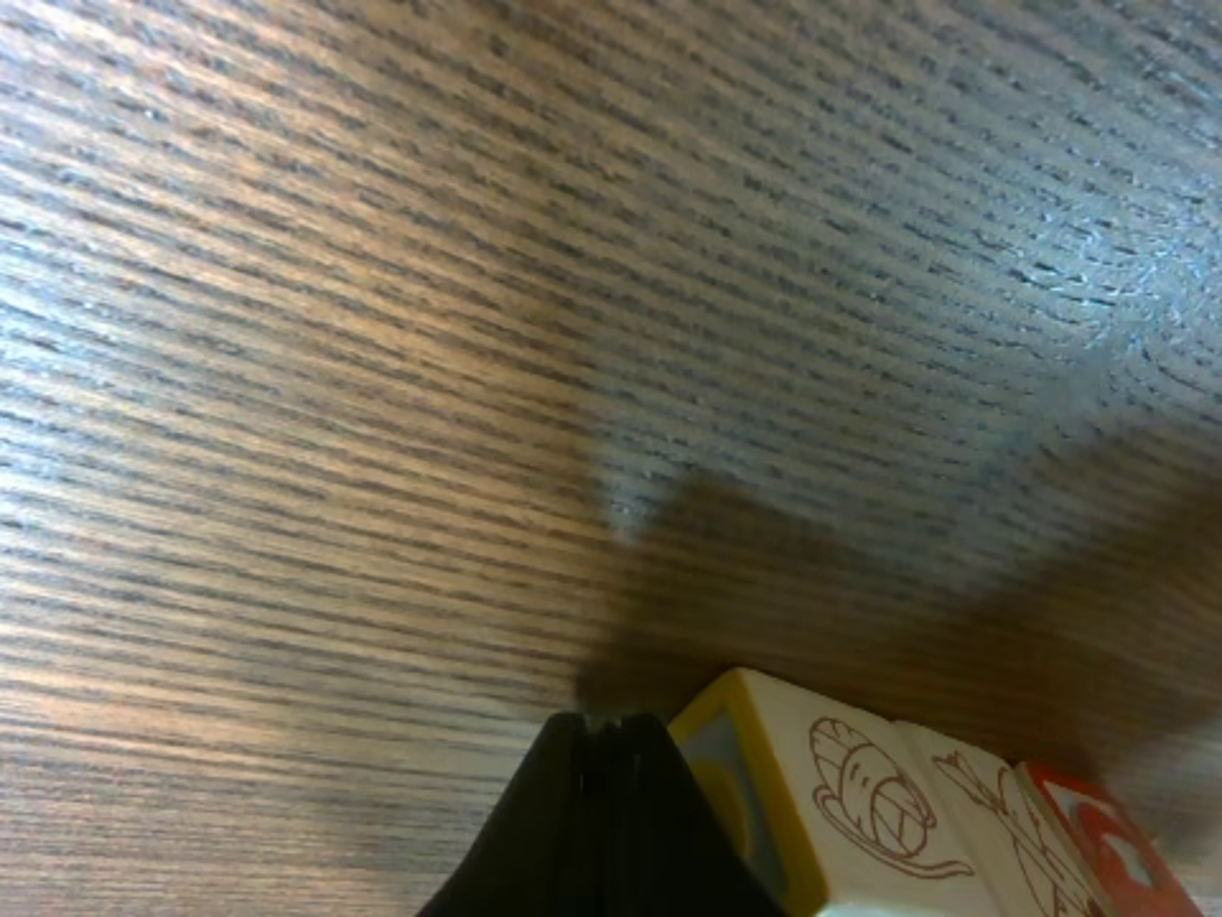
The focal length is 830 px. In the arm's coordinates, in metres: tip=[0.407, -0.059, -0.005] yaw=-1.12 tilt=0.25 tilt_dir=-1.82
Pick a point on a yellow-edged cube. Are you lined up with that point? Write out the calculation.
Yellow-edged cube: at (818, 803)
Going straight down, the gripper lands at: (594, 695)
Error right in the image ≈ 0.021 m
Error up in the image ≈ 0.002 m
Image right, in the arm's axes = (cos(yaw), sin(yaw)) = (cos(-1.12), sin(-1.12)) = (0.436, -0.900)
Image up, in the arm's axes = (-sin(yaw), cos(yaw)) = (0.900, 0.436)
Move = error right × image right + error up × image up = 0.021 × (0.436, -0.900) + 0.002 × (0.900, 0.436) = (0.011, -0.018) m
Target = tip + move = (0.407, -0.059) + (0.011, -0.018) = (0.418, -0.077) m
Distance to move = √(0.011² + (-0.018)²) = 0.021 m
Lined up (within 0.02 m)? 0.021 ≥ 0.02, so no
